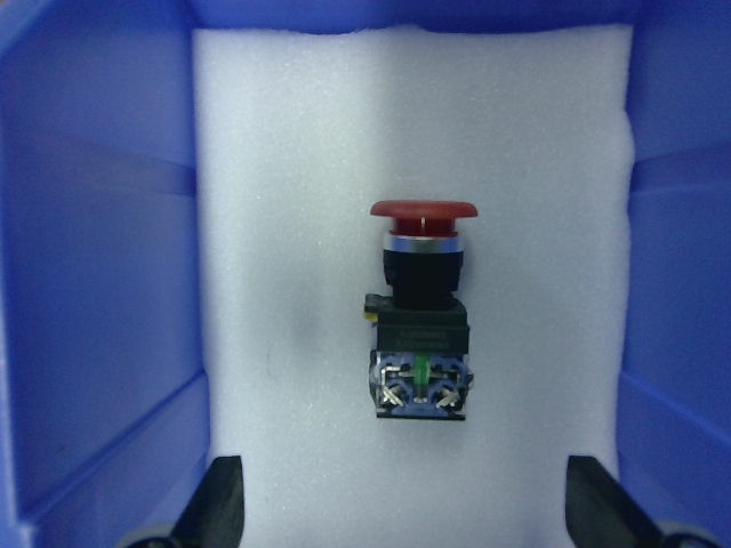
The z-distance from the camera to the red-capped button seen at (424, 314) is 7.3 in.
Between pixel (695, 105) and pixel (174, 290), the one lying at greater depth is pixel (174, 290).
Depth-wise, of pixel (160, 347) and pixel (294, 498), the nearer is pixel (160, 347).
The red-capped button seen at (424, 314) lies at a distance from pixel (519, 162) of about 2.9 in.
